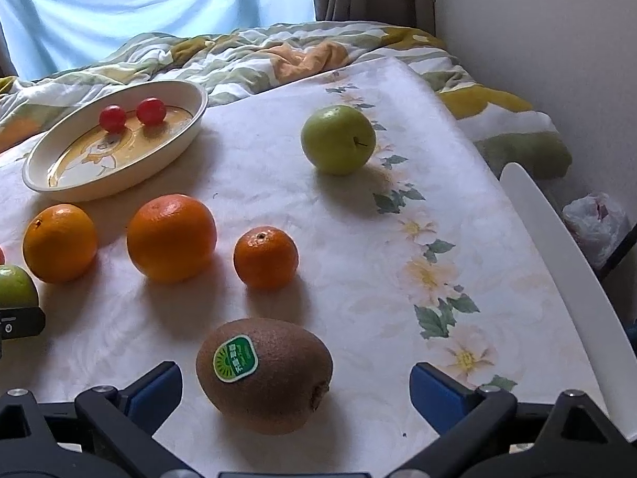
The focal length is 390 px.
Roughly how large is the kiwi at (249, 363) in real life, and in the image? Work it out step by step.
Actual size ≈ 5.7 cm
Opposite edges: (206, 337), (318, 406)
Size in pixels = √((318 - 206)² + (406 - 337)²) = 132 px
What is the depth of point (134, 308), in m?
0.227
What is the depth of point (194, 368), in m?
0.198
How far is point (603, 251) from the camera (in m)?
0.548
